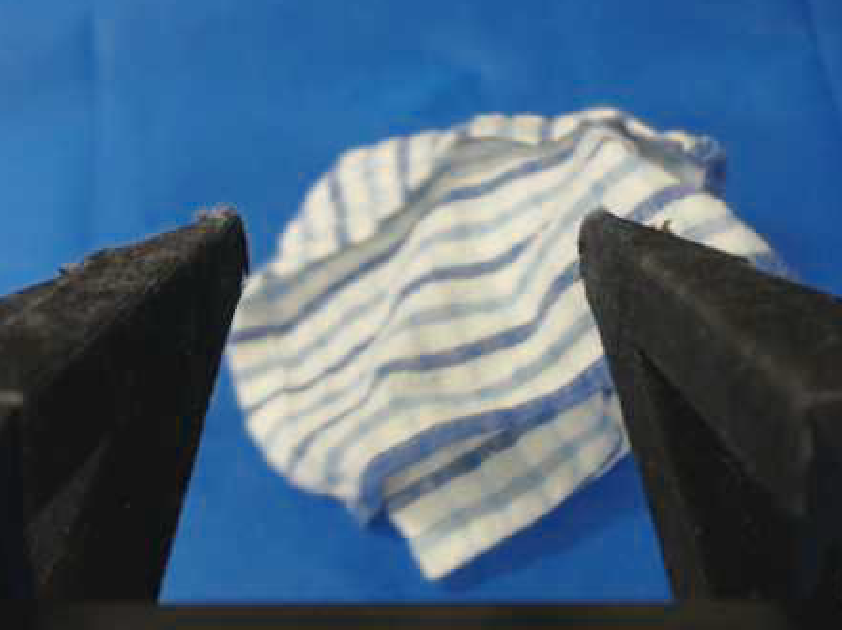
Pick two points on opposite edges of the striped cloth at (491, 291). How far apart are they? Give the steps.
True size ≈ 14.6 cm
Edge pixels: (330, 493), (632, 116)
Size in the image = √((632 - 330)² + (493 - 116)²) = 483 px
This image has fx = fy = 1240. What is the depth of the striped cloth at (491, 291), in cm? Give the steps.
Depth = focal length × true size / size in the image = 1240 × 14.6 / 483 = 37.5 cm
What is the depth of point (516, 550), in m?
0.367
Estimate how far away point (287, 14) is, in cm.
50.0
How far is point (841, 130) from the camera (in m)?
0.460
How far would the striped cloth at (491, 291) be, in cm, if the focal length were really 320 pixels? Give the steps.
Depth = focal length × true size / size in the image = 320 × 14.6 / 483 = 9.7 cm
